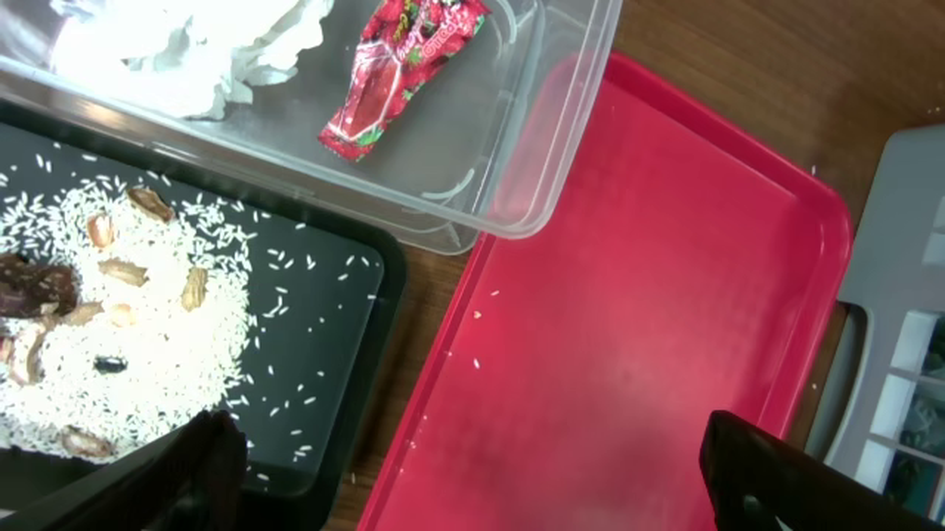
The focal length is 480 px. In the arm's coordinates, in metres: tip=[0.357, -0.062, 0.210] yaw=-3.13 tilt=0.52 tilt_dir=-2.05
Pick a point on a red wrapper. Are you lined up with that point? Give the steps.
Red wrapper: at (418, 31)
Where the gripper would land: (382, 318)
Gap right in the picture: about 0.018 m
Gap up in the picture: about 0.176 m
Picture right, in the arm's axes = (cos(yaw), sin(yaw)) = (cos(-3.13), sin(-3.13)) = (-1.000, -0.012)
Picture up, in the arm's axes = (-sin(yaw), cos(yaw)) = (0.012, -1.000)
Move = gap right * picture right + gap up * picture up = 0.018 * (-1.000, -0.012) + 0.176 * (0.012, -1.000) = (-0.016, -0.176) m
Target = tip + move = (0.357, -0.062) + (-0.016, -0.176) = (0.341, -0.238) m
Distance to move = sqrt((-0.016)^2 + (-0.176)^2) = 0.177 m
Lined up (within 0.02 m)? 0.177 >= 0.02, so no
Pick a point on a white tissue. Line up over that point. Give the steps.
White tissue: at (172, 56)
Where the gripper would land: (382, 318)
Gap right in the picture: about -0.113 m
Gap up in the picture: about 0.142 m
Picture right, in the arm's axes = (cos(yaw), sin(yaw)) = (cos(-3.13), sin(-3.13)) = (-1.000, -0.012)
Picture up, in the arm's axes = (-sin(yaw), cos(yaw)) = (0.012, -1.000)
Move = gap right * picture right + gap up * picture up = -0.113 * (-1.000, -0.012) + 0.142 * (0.012, -1.000) = (0.115, -0.141) m
Target = tip + move = (0.357, -0.062) + (0.115, -0.141) = (0.472, -0.203) m
Distance to move = sqrt(0.115^2 + (-0.141)^2) = 0.182 m
Lined up before moving (within 0.02 m)? 0.182 >= 0.02, so no
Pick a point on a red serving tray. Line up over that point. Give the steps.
Red serving tray: at (635, 322)
Where the gripper would land: (382, 318)
Gap right in the picture: about 0.186 m
Gap up in the picture: about -0.007 m
Picture right, in the arm's axes = (cos(yaw), sin(yaw)) = (cos(-3.13), sin(-3.13)) = (-1.000, -0.012)
Picture up, in the arm's axes = (-sin(yaw), cos(yaw)) = (0.012, -1.000)
Move = gap right * picture right + gap up * picture up = 0.186 * (-1.000, -0.012) + (-0.007) * (0.012, -1.000) = (-0.186, 0.005) m
Target = tip + move = (0.357, -0.062) + (-0.186, 0.005) = (0.171, -0.057) m
Distance to move = sqrt((-0.186)^2 + 0.005^2) = 0.186 m
Lined up before moving (within 0.02 m)? 0.186 >= 0.02, so no
